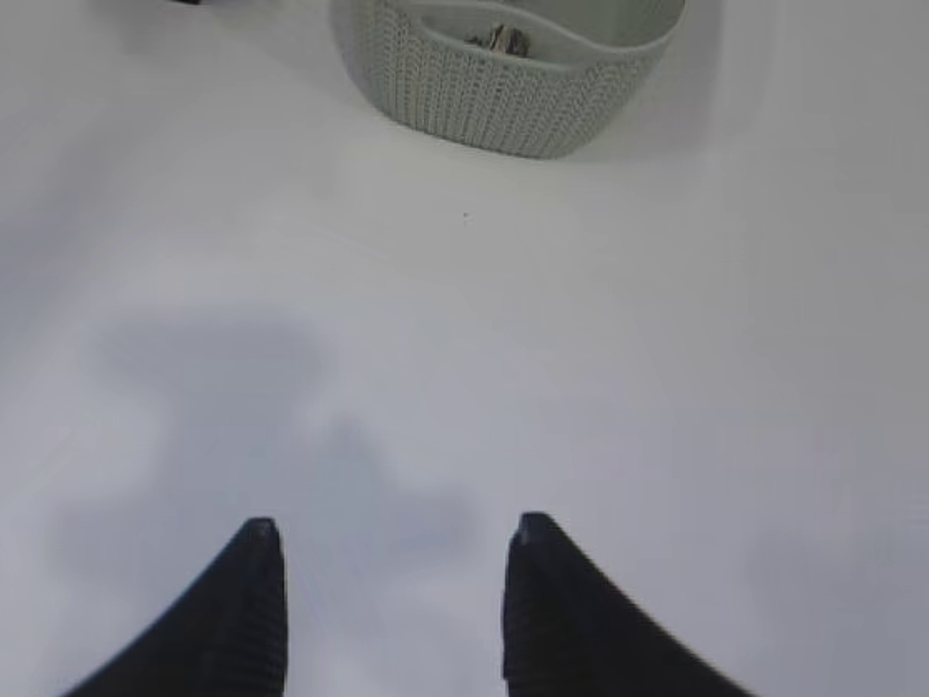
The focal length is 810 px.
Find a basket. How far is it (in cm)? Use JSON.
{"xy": [535, 107], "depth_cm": 37.3}
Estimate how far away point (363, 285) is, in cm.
38.6
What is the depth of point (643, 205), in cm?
41.8
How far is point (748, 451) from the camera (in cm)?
36.8
